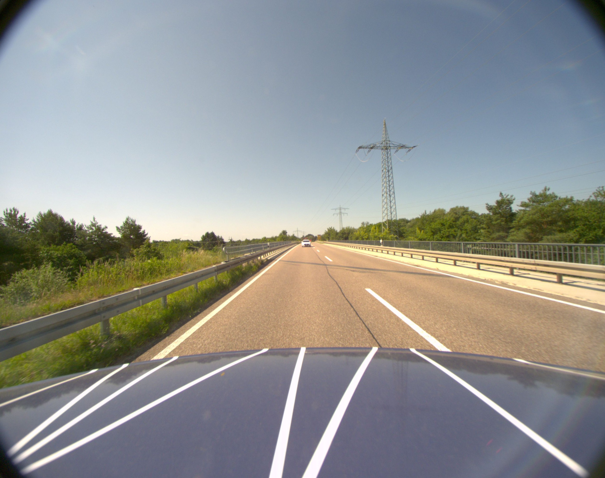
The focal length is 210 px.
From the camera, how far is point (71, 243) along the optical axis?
39094 millimetres

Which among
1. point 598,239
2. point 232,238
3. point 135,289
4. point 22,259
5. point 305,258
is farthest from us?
point 232,238

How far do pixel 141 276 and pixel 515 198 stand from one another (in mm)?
49525

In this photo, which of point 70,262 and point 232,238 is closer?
point 70,262

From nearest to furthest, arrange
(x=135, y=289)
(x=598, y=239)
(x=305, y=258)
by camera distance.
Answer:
(x=135, y=289) < (x=305, y=258) < (x=598, y=239)

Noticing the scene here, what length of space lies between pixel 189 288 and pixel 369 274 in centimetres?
734

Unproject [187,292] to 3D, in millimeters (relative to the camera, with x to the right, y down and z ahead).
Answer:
(-2881, 1264, 5268)

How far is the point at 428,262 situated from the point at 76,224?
61.6 metres

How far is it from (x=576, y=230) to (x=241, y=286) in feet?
110

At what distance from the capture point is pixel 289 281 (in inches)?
333

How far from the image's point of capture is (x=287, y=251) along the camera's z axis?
2735cm

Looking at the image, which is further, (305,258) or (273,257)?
(273,257)

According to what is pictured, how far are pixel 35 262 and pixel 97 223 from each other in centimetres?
1444

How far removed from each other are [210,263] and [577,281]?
50.0 ft

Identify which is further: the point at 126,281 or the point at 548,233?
the point at 548,233

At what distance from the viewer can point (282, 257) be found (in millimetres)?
19782

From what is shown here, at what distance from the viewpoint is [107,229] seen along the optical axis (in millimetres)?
40094

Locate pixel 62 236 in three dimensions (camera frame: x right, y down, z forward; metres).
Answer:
(-42.92, -0.90, 37.76)

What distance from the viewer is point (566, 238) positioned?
21814mm

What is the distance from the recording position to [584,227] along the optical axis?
21.8m

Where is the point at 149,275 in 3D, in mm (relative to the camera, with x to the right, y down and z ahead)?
(-6883, 1550, 9497)

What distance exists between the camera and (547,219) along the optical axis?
23.2 metres

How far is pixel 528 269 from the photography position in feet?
20.6
